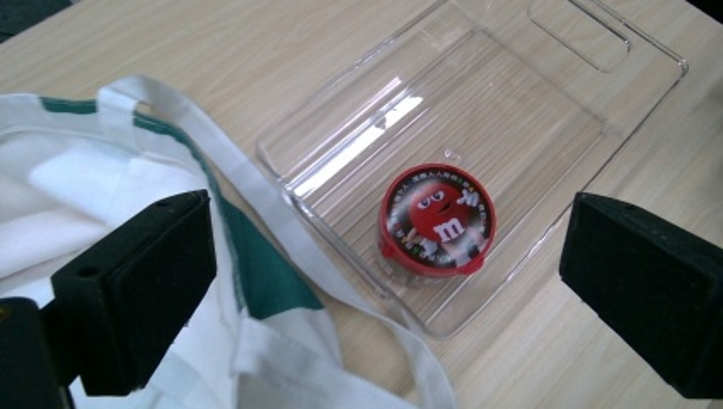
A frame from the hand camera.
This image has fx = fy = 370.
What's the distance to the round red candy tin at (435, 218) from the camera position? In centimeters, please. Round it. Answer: 20 centimeters.
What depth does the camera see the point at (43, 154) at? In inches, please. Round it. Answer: 10 inches.
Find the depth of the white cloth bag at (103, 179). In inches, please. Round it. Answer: 10 inches.
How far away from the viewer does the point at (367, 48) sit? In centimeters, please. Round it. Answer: 34 centimeters.
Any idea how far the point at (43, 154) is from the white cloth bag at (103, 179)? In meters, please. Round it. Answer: 0.05 meters.
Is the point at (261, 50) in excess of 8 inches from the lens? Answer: Yes.
